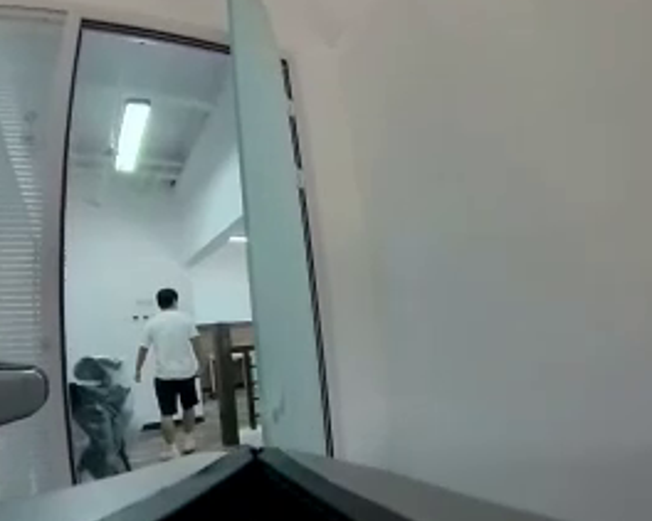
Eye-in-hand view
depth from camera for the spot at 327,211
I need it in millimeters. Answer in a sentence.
That's 1416 mm.

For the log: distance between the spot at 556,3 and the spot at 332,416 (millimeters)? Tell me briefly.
Roughly 1461 mm in a straight line.

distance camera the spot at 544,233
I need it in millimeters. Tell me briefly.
956 mm or so.

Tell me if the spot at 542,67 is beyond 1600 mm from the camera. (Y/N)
N

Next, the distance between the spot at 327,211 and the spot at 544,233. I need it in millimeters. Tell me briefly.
Best guess: 753 mm.

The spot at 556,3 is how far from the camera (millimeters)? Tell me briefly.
Looks like 873 mm.

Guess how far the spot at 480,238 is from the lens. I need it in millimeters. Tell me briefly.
Maybe 1114 mm.

